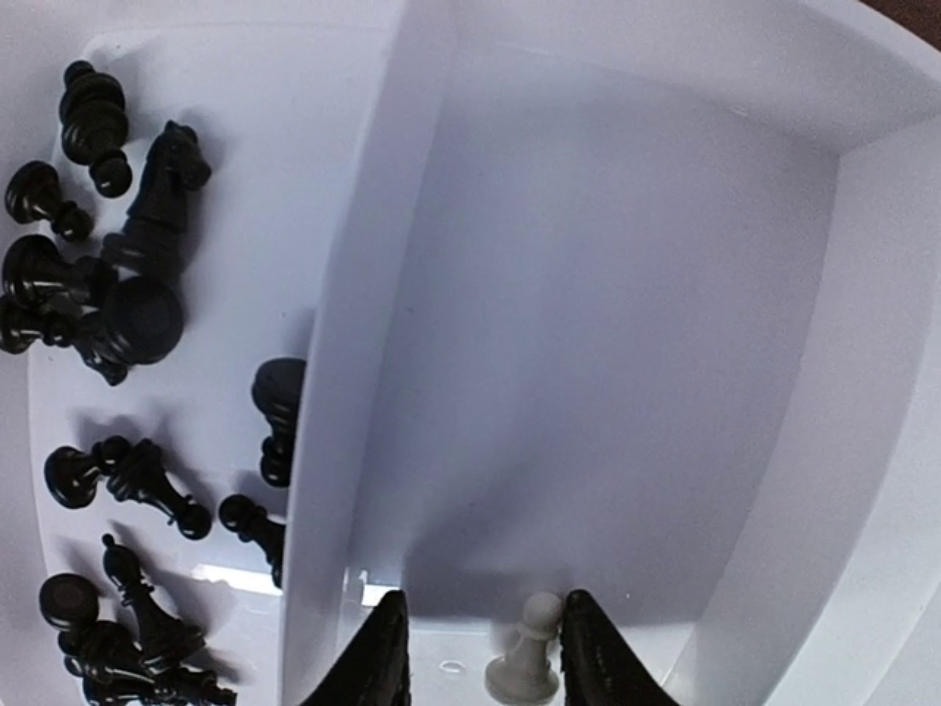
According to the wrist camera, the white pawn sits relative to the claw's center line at 1.4cm down.
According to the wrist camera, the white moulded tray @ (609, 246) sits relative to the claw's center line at 7.0cm up.
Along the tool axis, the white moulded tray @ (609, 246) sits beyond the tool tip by 2.1cm.
